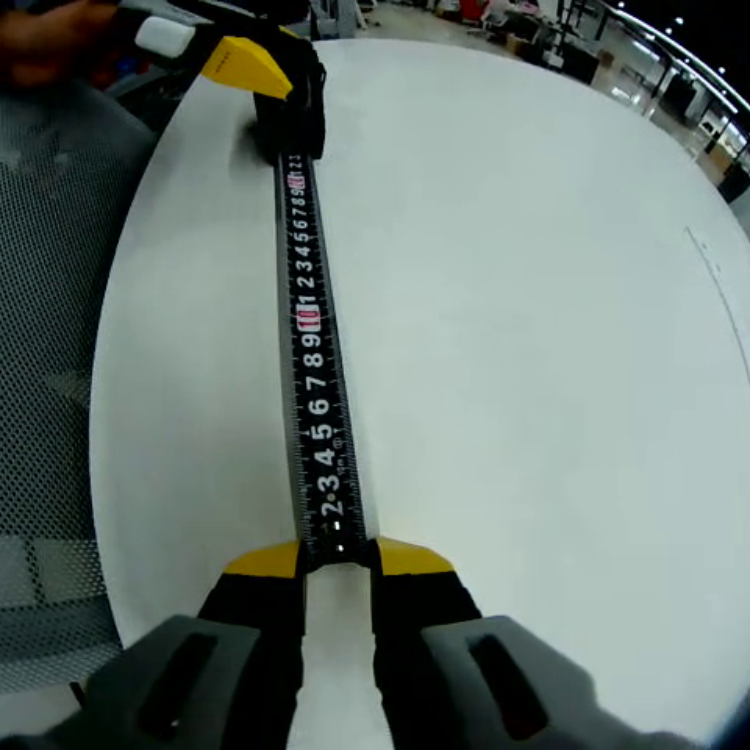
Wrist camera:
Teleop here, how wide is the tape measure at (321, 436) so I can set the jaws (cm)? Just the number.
2.3
